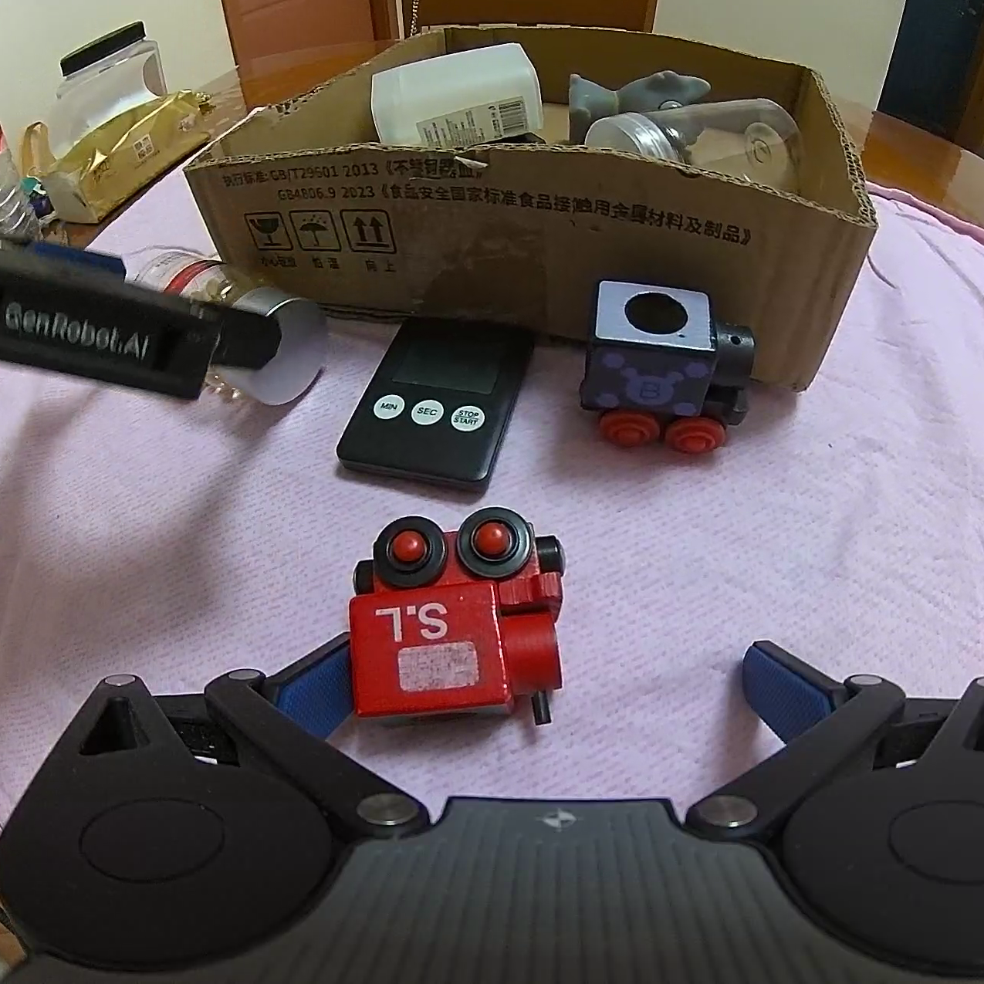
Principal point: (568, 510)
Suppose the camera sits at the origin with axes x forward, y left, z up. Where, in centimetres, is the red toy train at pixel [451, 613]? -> (12.8, 2.4, -2.3)
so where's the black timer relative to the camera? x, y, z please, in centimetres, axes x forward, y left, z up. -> (18.2, 4.0, 3.2)
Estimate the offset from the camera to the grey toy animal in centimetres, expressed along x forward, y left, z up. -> (22.6, -5.1, 20.8)
